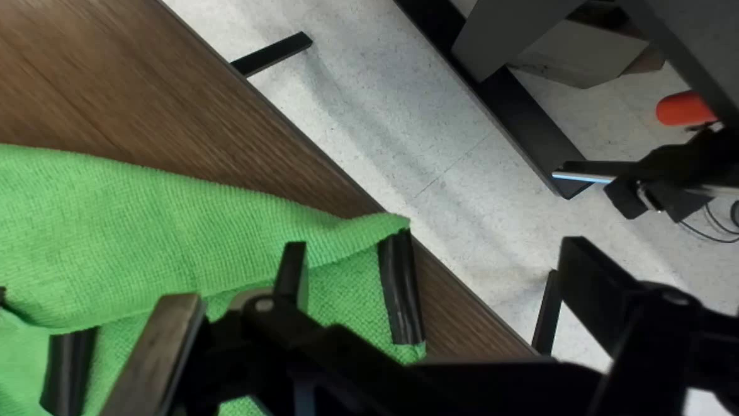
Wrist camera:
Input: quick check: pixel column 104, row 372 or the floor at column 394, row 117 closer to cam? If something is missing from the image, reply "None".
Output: pixel column 104, row 372
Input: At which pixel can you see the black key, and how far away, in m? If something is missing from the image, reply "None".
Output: None
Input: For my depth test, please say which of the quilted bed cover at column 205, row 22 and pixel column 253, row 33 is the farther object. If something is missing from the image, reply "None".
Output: None
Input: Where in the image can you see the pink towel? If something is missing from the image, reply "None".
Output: None
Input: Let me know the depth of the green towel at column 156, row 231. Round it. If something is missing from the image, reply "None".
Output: 0.24 meters
